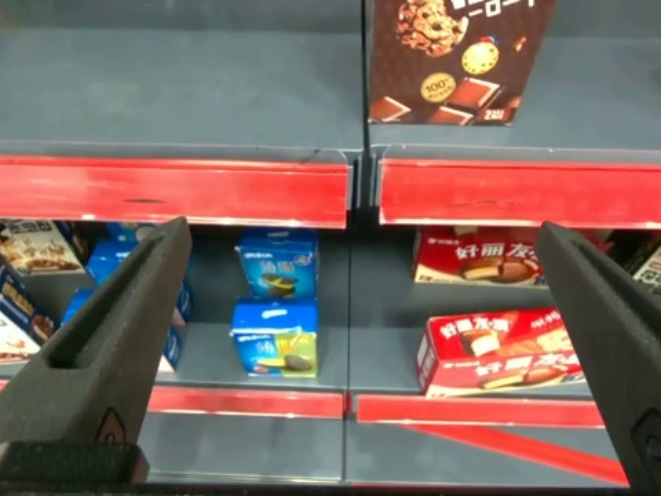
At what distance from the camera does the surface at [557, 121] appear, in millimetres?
Depth: 293mm.

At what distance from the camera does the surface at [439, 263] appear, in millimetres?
Depth: 689mm.

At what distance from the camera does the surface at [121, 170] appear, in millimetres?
Depth: 276mm.

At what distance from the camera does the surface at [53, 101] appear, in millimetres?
Depth: 309mm.

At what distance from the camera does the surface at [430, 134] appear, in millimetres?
Depth: 283mm.

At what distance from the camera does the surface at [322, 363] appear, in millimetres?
Depth: 648mm.

